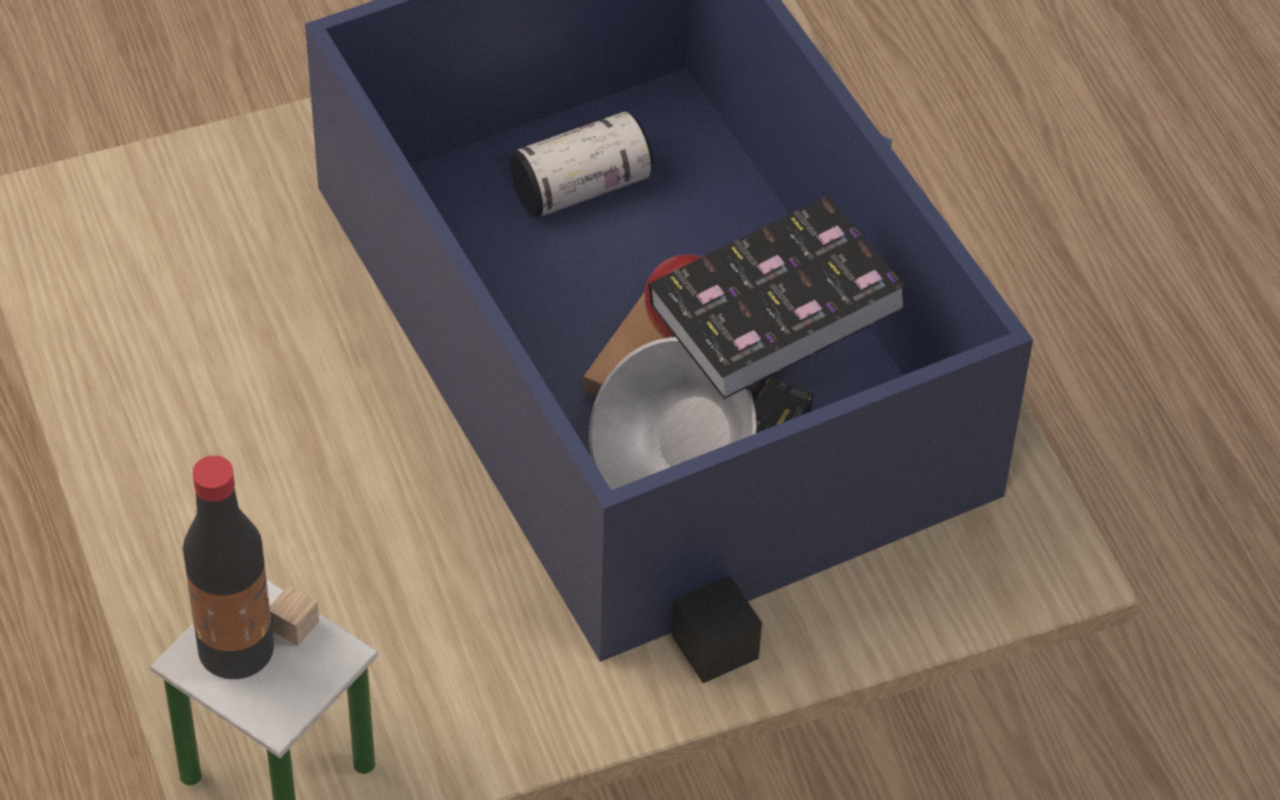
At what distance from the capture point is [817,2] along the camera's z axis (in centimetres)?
415.7

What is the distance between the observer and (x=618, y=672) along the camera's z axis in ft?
9.125

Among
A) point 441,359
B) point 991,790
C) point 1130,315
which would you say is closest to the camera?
point 441,359

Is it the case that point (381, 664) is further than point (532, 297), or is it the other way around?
point (532, 297)

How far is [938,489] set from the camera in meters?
2.842

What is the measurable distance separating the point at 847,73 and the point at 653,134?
3.159ft

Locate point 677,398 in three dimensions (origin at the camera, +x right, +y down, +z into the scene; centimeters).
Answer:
(3.3, -0.1, 287.3)

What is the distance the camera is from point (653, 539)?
8.804ft

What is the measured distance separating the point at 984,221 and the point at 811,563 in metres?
1.187

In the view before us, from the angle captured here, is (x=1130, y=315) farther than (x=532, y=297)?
Yes

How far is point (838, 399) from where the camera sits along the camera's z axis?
296.6 cm

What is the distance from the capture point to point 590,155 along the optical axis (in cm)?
306.0

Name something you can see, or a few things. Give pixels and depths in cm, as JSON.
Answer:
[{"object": "bottle", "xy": [226, 577], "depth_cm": 246.2}, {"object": "can", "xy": [581, 164], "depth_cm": 305.7}]

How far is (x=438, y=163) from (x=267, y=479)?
1.316ft

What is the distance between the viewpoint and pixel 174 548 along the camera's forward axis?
9.351ft

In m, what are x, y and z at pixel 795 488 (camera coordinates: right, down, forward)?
(0.129, 0.074, 2.729)

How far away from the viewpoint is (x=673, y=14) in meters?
3.150

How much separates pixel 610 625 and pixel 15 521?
1.101 meters
